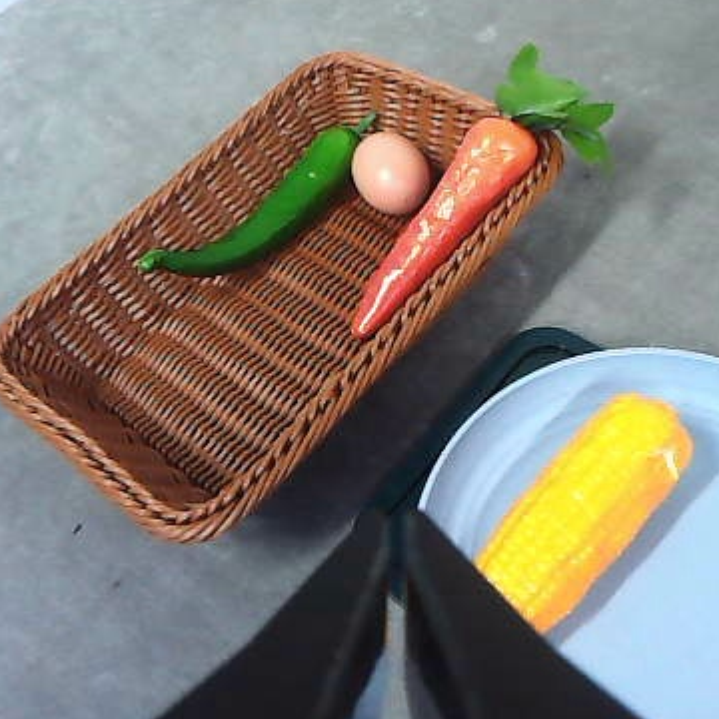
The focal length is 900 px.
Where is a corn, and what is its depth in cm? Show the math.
Pixel: (604, 484)
Endpoints: (545, 468), (630, 540)
Apparent size = sqrt((630 - 545)^2 + (540 - 468)^2) = 111 px
Real size: about 4.4 cm
Distance from the camera = focal length * real size / apparent size = 900 * 4.4 / 111 = 35.7 cm
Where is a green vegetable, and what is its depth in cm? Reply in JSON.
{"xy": [320, 172], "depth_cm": 53.3}
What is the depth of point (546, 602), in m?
0.353
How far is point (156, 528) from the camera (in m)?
0.390
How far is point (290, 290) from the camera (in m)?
0.524
